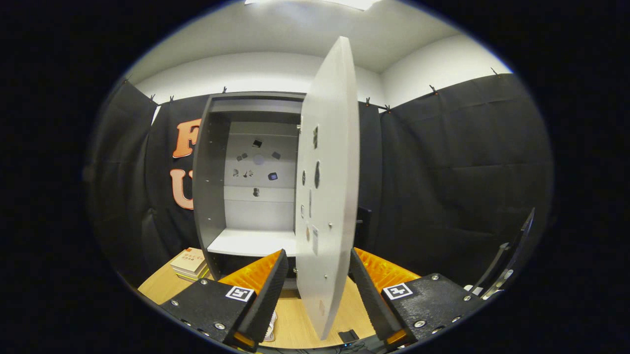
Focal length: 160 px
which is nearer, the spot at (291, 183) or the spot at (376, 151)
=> the spot at (291, 183)
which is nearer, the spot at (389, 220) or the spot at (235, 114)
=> the spot at (235, 114)
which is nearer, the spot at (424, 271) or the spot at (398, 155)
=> the spot at (424, 271)
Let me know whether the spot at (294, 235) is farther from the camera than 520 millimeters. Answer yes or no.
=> yes
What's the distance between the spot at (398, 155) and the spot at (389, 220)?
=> roughly 560 millimeters
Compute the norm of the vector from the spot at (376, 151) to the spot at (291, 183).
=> roughly 786 millimeters
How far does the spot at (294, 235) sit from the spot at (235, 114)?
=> roughly 624 millimeters
